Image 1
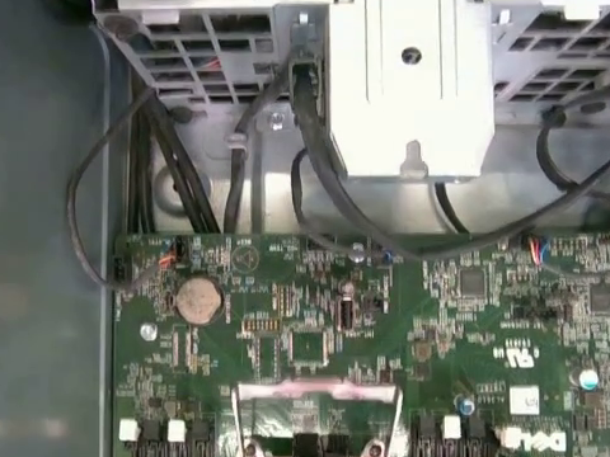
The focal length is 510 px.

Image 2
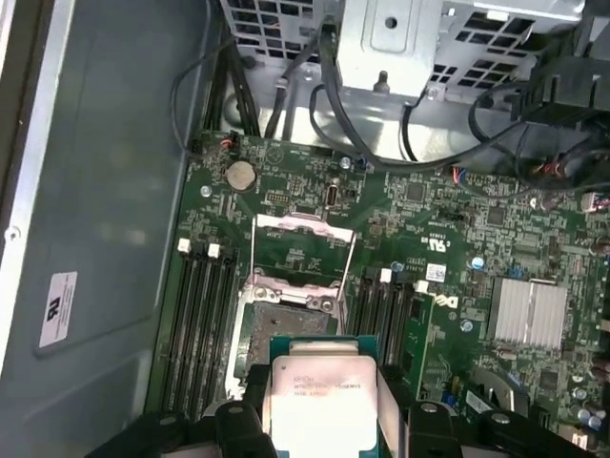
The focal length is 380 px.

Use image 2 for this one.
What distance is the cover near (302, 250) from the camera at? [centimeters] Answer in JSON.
{"estimate_cm": 26.6}
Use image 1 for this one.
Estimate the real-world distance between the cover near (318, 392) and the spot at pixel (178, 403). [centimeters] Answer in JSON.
{"estimate_cm": 6.3}
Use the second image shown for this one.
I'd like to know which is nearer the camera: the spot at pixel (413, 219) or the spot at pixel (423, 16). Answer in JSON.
{"estimate": "spot at pixel (423, 16)"}
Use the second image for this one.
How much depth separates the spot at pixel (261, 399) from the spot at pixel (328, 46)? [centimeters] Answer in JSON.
{"estimate_cm": 8.4}
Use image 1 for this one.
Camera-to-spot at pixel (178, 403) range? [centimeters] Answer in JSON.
{"estimate_cm": 22.1}
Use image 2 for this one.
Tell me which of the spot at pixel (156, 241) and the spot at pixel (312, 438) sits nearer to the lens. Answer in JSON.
{"estimate": "spot at pixel (312, 438)"}
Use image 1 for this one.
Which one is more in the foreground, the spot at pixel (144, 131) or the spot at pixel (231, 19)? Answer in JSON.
{"estimate": "spot at pixel (231, 19)"}
